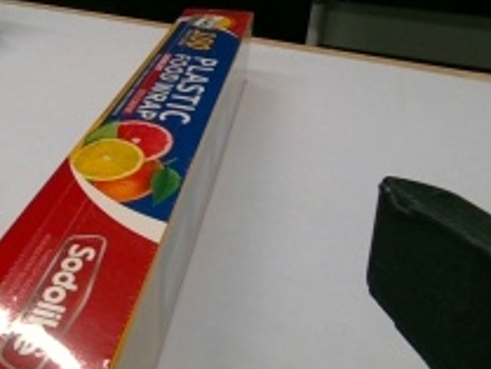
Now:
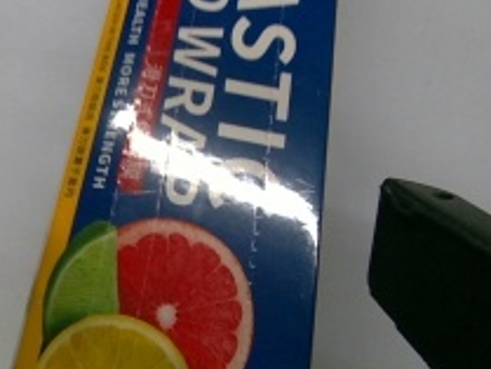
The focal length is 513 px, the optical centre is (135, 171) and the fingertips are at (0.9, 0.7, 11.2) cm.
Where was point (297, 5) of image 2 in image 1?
[207, 82]
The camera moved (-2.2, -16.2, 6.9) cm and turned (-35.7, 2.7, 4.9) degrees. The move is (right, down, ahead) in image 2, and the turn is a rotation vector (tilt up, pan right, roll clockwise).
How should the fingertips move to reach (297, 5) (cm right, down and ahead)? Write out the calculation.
Same point in image 1: (207, 82)
Lens distortion: small
Corrected for the turn = (207, 82) rotated by (35.7, -2.7, -4.9) degrees = (177, -358)
Disparity in y = -358 − 5 = -363 px
Pixels from centre = -358 − 171 = -529 px
Depth = (focal length × move down − pixels from centre × move ahead) ÷ disparity = (513 × (-16.2) − (-529) × 6.9) ÷ (-363) = (-8310.6 − (-3650.1)) ÷ (-363) = -4660.5 ÷ (-363) = 12.8 cm
Right of the camera = (x − centre x) × depth ÷ focal length = (297 − 135) × 12.8 ÷ 513 = 4.0 cm
Down from the camera = (y − centre y) × depth ÷ focal length = (5 − 171) × 12.8 ÷ 513 = -4.1 cm
Offset = (right, down, depth) − fingertips = (4.0, -4.1, 12.8) − (0.9, 0.7, 11.2) = (3.1, -4.8, 1.6) cm
Would closing now pinch that exact spot? no
